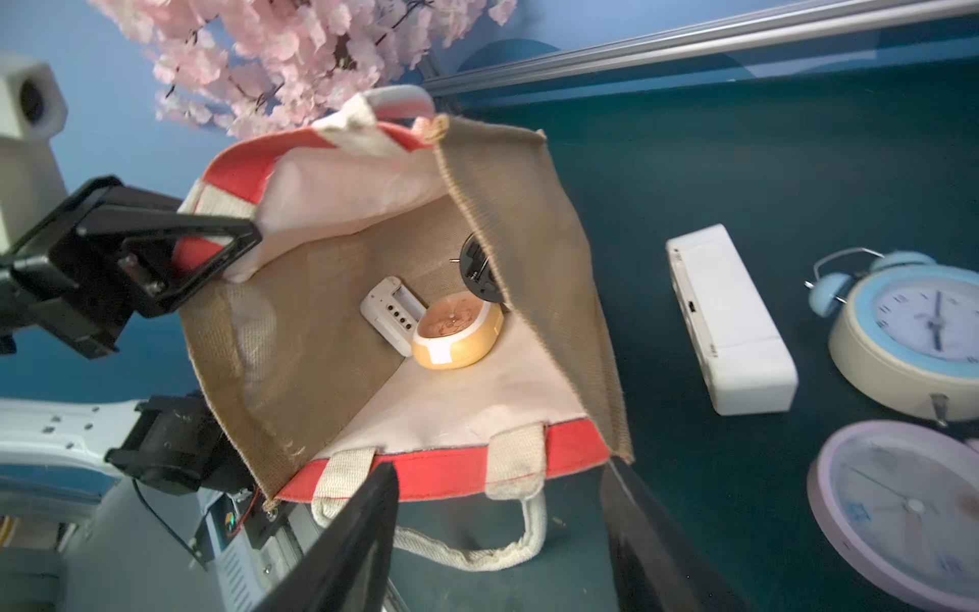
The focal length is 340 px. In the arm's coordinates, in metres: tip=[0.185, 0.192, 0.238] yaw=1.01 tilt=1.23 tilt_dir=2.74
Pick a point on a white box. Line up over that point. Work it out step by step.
White box: pixel (730, 323)
Spot straight below the gripper: (620, 579)
Error right in the image ≈ 0.123 m
Error up in the image ≈ 0.133 m
Image right, in the arm's axes = (cos(yaw), sin(yaw)) = (cos(1.01), sin(1.01)) = (0.532, 0.847)
Image up, in the arm's axes = (-sin(yaw), cos(yaw)) = (-0.847, 0.532)
Move = error right × image right + error up × image up = 0.123 × (0.532, 0.847) + 0.133 × (-0.847, 0.532) = (-0.047, 0.175) m
Goal = tip + move = (0.185, 0.192) + (-0.047, 0.175) = (0.138, 0.367) m
Length of the move = √((-0.047)² + 0.175²) = 0.181 m
Lined up already (within 0.02 m)? 0.181 ≥ 0.02, so no
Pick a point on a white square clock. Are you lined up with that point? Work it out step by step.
White square clock: pixel (392, 312)
Spot straight below the gripper: (620, 579)
Error right in the image ≈ -0.177 m
Error up in the image ≈ 0.217 m
Image right, in the arm's axes = (cos(yaw), sin(yaw)) = (cos(1.01), sin(1.01)) = (0.532, 0.847)
Image up, in the arm's axes = (-sin(yaw), cos(yaw)) = (-0.847, 0.532)
Move = error right × image right + error up × image up = -0.177 × (0.532, 0.847) + 0.217 × (-0.847, 0.532) = (-0.278, -0.034) m
Goal = tip + move = (0.185, 0.192) + (-0.278, -0.034) = (-0.093, 0.158) m
Length of the move = √((-0.278)² + (-0.034)²) = 0.280 m
Lined up (within 0.02 m)? 0.280 ≥ 0.02, so no
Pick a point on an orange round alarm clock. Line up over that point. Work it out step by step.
Orange round alarm clock: pixel (456, 331)
Spot straight below the gripper: (620, 579)
Error right in the image ≈ -0.105 m
Error up in the image ≈ 0.187 m
Image right, in the arm's axes = (cos(yaw), sin(yaw)) = (cos(1.01), sin(1.01)) = (0.532, 0.847)
Image up, in the arm's axes = (-sin(yaw), cos(yaw)) = (-0.847, 0.532)
Move = error right × image right + error up × image up = -0.105 × (0.532, 0.847) + 0.187 × (-0.847, 0.532) = (-0.214, 0.011) m
Goal = tip + move = (0.185, 0.192) + (-0.214, 0.011) = (-0.029, 0.203) m
Length of the move = √((-0.214)² + 0.011²) = 0.214 m
Lined up already (within 0.02 m)? 0.214 ≥ 0.02, so no
